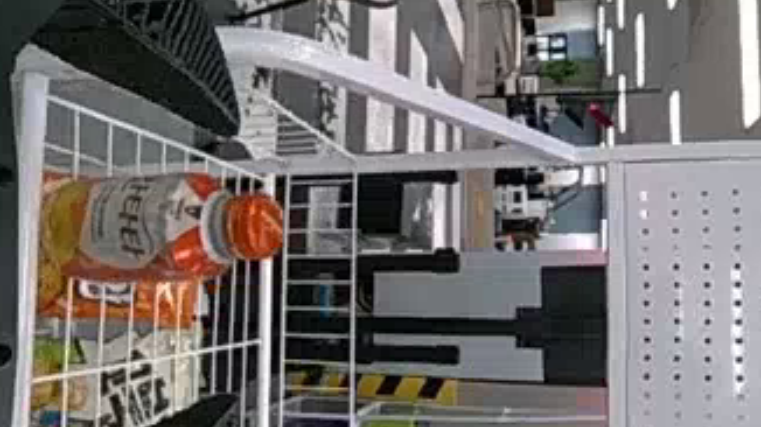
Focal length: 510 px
**I'm about to grab the orange bottle seen at x=164, y=227. How wide is it? (in cm) Just the number.**
5.7

**Quick question, how long is the orange bottle seen at x=164, y=227? (in cm) Just the number.**
13.7

**Estimate depth: the orange bottle seen at x=164, y=227. (in cm) Just the number.**
27.0

